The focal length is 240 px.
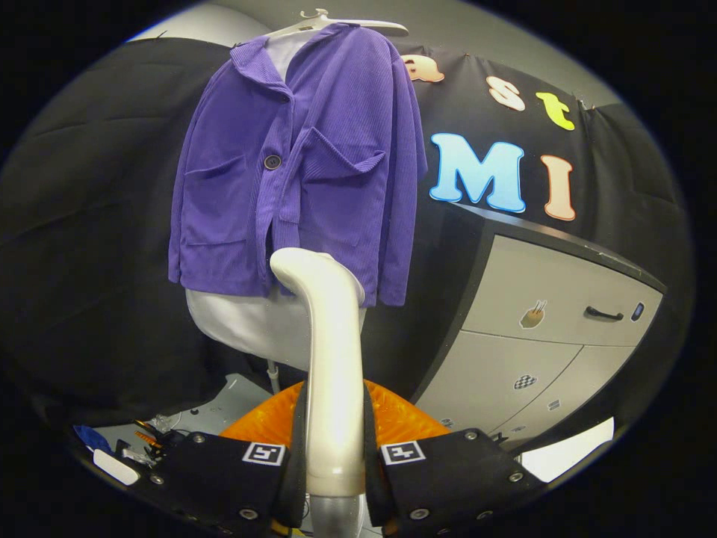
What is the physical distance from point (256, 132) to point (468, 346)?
438 millimetres

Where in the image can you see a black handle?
(597, 313)

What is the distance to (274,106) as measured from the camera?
244mm

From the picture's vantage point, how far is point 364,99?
233mm

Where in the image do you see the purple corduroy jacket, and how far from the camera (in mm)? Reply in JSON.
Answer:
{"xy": [296, 161], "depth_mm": 243}

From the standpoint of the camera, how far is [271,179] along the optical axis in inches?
10.03

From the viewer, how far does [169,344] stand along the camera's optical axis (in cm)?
73.4

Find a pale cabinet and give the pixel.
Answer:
(557,291)

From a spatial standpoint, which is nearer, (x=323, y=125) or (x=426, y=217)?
(x=323, y=125)

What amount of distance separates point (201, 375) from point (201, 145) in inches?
44.55

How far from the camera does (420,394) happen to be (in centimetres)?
35.4

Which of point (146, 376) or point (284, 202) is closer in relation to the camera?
point (284, 202)

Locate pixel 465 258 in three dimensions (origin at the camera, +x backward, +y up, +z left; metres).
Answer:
(-0.286, 0.016, -0.134)

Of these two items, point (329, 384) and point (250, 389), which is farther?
point (250, 389)

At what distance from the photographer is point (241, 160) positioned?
0.27 meters

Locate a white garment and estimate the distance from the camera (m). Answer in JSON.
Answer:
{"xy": [236, 321], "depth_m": 0.329}

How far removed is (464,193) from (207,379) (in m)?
1.44

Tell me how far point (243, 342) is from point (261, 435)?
0.31 metres

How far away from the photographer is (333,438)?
82 mm

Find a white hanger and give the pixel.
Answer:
[337,22]

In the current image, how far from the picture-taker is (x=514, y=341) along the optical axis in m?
0.27

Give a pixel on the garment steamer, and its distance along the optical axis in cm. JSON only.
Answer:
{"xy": [331, 351], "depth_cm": 11.8}

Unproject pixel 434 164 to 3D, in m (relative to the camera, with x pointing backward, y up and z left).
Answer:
(-0.739, 0.410, -0.266)
